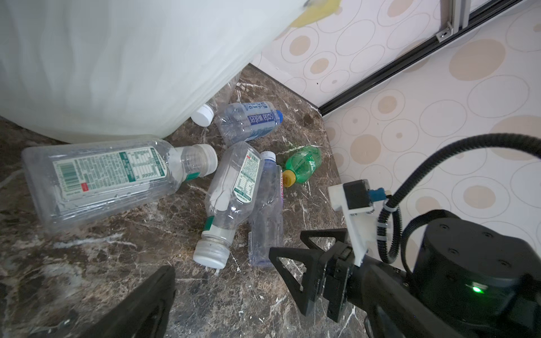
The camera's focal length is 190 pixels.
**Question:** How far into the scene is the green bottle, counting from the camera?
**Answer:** 0.414 meters

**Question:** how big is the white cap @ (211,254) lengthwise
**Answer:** 0.038 meters

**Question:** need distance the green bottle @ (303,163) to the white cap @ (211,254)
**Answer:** 0.266 meters

